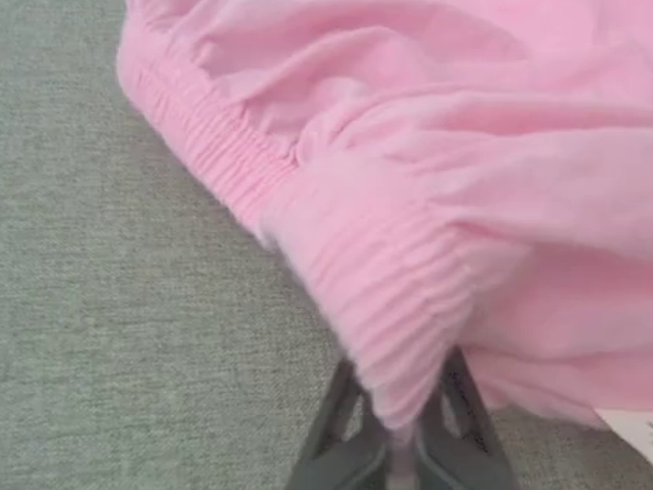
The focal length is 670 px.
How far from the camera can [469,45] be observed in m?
0.241

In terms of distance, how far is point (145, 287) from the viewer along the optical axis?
18.1 cm

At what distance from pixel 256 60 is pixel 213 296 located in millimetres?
67

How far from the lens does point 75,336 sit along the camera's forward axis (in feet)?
0.561

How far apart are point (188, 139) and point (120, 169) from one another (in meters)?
0.036

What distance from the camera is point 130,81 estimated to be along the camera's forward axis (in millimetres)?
194

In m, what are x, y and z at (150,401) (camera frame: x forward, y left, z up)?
(0.162, 0.040, -0.036)

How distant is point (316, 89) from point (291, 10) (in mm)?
28

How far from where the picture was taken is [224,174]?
0.577ft

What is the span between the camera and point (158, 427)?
0.521 feet

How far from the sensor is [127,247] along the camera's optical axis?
18.8cm

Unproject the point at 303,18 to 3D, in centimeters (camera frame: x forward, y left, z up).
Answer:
(20.4, 0.7, 6.7)

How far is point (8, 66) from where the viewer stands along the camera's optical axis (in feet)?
0.780

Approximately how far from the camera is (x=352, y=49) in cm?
20.0

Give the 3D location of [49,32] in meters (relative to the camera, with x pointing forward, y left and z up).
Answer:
(0.254, 0.097, 0.075)
